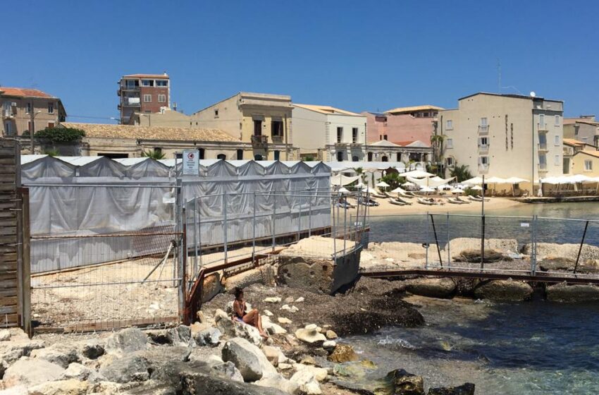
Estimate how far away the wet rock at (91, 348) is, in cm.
875.8
